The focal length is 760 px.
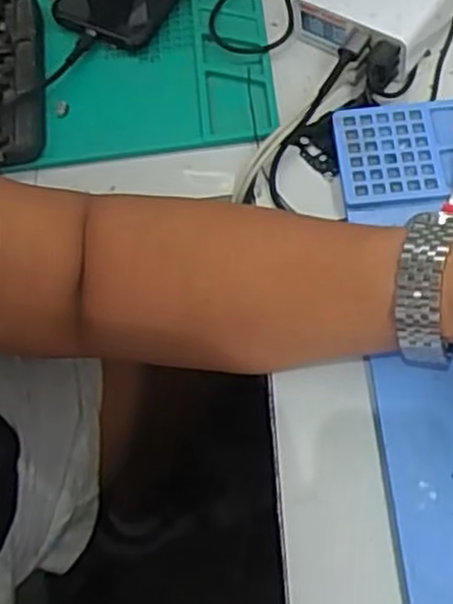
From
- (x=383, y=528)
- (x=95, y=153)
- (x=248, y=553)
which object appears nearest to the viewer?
(x=383, y=528)

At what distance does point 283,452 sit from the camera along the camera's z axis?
398 millimetres

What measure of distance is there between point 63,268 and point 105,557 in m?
0.82

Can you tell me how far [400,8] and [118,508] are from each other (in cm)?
76.8

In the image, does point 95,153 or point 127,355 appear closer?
point 127,355

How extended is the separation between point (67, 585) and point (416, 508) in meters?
0.88

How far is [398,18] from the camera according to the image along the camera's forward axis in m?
0.47

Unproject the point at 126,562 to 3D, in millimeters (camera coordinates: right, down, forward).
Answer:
(-140, 371, 1128)

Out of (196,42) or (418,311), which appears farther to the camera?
(196,42)

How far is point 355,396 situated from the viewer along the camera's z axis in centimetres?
40.5

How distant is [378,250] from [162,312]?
11.7 centimetres

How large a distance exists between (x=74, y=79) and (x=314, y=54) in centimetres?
16.5

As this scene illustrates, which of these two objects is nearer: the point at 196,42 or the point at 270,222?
the point at 270,222

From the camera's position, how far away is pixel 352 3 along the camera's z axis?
18.67 inches

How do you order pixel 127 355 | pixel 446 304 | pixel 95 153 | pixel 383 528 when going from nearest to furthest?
pixel 446 304, pixel 383 528, pixel 127 355, pixel 95 153

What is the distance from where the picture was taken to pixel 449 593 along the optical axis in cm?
35.2

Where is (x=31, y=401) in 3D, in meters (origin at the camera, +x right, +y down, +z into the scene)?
(-0.158, 0.080, 0.643)

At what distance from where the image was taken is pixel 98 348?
0.43 metres

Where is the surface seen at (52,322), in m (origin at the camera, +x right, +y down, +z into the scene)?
(-0.092, 0.010, 0.417)

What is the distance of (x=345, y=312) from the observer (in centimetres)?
35.2

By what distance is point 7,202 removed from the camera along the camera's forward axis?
389 millimetres

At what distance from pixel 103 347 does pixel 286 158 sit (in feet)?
0.54

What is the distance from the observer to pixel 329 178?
466mm
